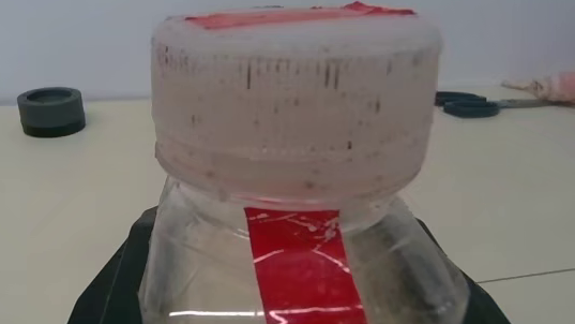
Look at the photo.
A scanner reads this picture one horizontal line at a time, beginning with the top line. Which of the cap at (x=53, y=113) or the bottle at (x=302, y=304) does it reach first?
The cap.
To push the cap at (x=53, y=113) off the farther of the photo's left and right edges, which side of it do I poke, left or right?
Left.
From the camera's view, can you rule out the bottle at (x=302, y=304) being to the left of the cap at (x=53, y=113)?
Yes.
